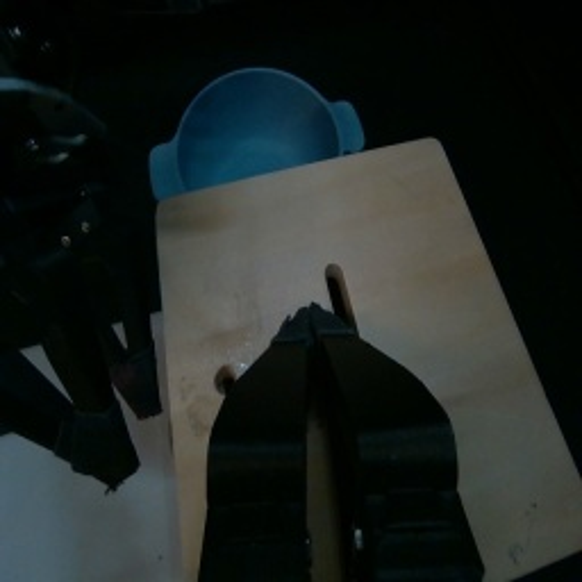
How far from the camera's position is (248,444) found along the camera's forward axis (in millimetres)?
73

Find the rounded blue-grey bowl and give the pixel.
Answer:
(251, 126)

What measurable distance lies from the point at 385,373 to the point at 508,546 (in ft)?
0.26

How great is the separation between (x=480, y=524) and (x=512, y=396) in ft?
0.13

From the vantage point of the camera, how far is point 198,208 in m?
0.16

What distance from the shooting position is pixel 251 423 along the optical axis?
77mm

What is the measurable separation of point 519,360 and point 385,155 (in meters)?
0.09

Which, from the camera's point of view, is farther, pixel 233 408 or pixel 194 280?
pixel 194 280

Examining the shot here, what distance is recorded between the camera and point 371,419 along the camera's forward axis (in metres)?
0.08

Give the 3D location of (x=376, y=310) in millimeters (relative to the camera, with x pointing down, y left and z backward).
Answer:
(6, -36, -146)

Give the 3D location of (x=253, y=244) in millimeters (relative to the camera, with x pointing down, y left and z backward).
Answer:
(-15, 15, -152)

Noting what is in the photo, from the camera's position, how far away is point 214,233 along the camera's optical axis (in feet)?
0.50

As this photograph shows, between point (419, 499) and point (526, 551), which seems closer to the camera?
point (419, 499)

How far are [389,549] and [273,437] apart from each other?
2.7cm

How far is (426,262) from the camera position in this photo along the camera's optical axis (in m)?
0.15

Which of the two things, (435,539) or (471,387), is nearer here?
(435,539)

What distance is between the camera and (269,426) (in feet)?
0.25

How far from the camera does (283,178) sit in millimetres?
162
